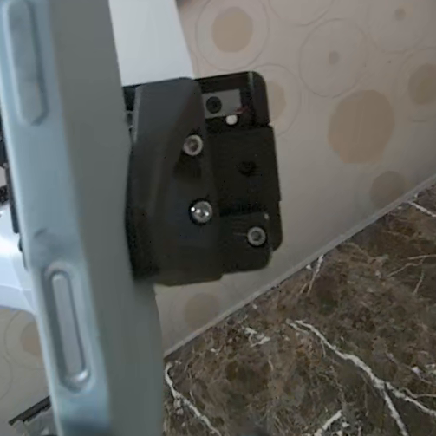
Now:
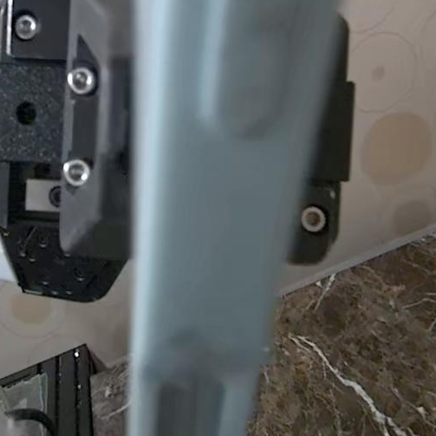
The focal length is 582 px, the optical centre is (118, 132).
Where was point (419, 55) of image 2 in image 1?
[368, 35]
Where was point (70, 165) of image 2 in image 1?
moved
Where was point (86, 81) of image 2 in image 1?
moved
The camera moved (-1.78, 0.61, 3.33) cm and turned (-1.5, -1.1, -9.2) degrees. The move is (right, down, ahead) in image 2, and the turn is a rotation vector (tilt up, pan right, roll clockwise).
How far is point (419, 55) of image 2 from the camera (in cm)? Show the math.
Match in image 1: (368, 35)
Lens distortion: small, but non-square pixels can throw off triangulation
Estimated depth ≈ 78.1 cm
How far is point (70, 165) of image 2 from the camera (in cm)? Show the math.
Match in image 1: it moved, so can't triangulate
Estimated depth ≈ 14.5 cm
